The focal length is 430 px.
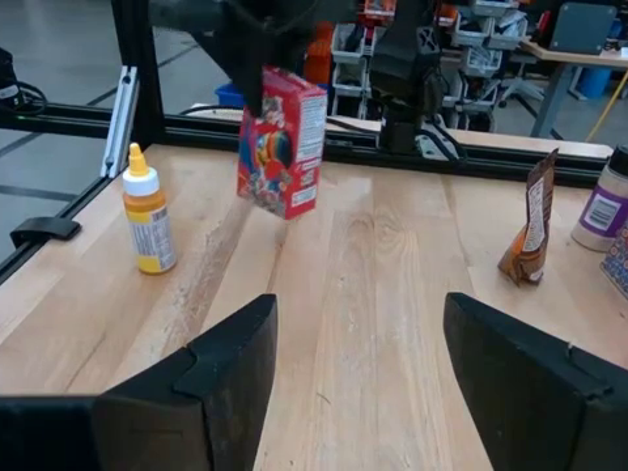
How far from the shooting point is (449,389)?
0.305 m

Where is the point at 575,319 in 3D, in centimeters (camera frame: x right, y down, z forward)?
(23.3, 7.5, 37.2)

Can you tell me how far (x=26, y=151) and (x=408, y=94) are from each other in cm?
264.4

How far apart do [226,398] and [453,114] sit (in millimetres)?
2270

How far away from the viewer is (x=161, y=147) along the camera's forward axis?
620mm

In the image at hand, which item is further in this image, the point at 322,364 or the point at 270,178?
the point at 270,178

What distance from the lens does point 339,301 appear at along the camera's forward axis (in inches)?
14.75

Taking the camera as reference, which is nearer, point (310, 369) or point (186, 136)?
point (310, 369)

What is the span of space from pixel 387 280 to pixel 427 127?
1.068ft

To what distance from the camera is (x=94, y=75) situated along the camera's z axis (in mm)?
3139

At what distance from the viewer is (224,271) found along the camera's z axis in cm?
39.9

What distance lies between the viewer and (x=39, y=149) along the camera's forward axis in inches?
97.17

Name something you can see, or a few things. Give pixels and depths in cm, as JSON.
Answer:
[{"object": "dark-capped shaker", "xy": [614, 195], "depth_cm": 42.9}, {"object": "red box", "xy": [280, 141], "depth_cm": 37.8}, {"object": "orange-yellow squeeze bottle", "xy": [148, 216], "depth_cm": 35.4}]

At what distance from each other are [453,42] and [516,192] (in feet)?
5.304

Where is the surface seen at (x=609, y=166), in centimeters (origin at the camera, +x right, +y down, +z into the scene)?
(30.5, -7.1, 43.1)

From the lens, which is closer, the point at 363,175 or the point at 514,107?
the point at 363,175

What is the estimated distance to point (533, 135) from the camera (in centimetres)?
244.4

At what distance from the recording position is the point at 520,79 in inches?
141.73
